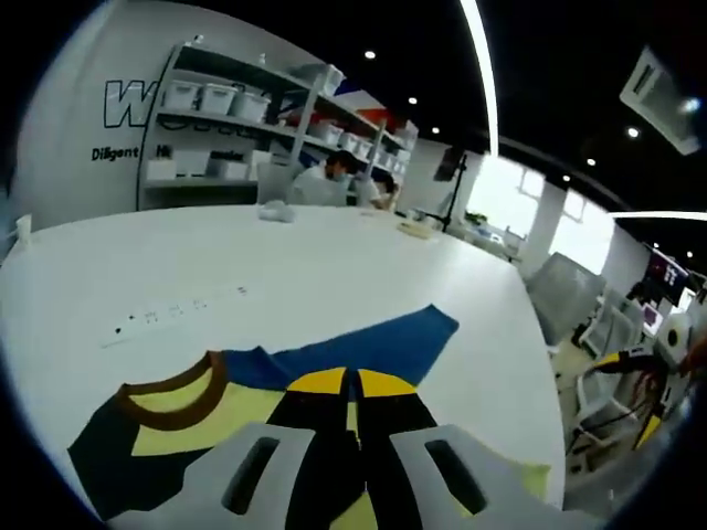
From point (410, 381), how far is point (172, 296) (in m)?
0.37

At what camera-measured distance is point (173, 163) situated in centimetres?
126.6

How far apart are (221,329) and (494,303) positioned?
2.362ft

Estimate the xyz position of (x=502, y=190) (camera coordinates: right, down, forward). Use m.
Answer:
(3.325, -1.700, 4.495)

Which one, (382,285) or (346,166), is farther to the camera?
(346,166)

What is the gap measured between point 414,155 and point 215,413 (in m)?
5.90

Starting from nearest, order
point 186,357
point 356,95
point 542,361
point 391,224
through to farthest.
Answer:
point 186,357 → point 542,361 → point 391,224 → point 356,95

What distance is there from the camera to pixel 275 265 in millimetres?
489

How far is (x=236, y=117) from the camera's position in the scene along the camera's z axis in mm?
1458

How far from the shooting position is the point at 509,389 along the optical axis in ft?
0.96

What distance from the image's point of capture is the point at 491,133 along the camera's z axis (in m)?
3.30

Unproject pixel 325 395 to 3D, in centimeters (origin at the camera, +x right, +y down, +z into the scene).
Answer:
(-1.2, 4.9, 7.6)

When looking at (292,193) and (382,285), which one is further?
(292,193)

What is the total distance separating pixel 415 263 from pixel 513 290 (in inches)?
18.92

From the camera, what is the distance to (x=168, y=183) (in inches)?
49.56

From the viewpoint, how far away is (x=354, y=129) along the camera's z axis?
11.293 ft

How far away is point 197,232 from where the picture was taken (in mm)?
518

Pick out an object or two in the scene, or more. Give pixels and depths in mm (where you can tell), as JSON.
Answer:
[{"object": "blue sleeve", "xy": [376, 342], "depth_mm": 339}, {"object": "brown collar", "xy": [165, 387]}]
